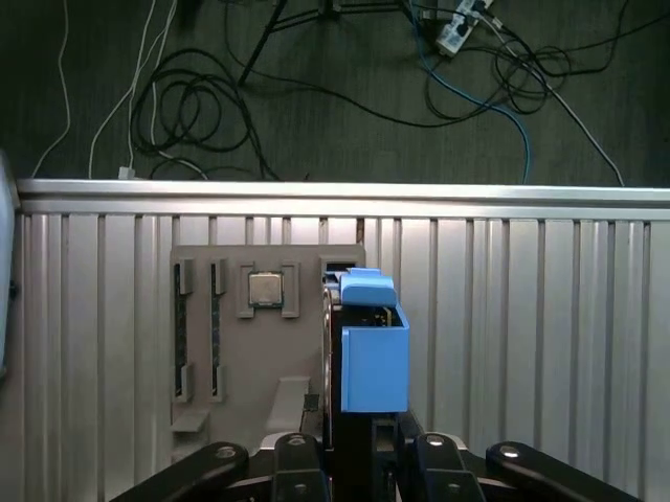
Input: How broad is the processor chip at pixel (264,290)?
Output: Maybe 3.3 cm.
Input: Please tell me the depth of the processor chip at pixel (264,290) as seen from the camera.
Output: Estimated at 42.7 cm.
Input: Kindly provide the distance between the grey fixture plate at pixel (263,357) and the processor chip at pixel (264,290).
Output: roughly 7.4 cm
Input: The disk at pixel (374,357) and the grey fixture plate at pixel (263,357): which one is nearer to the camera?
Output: Closer: the disk
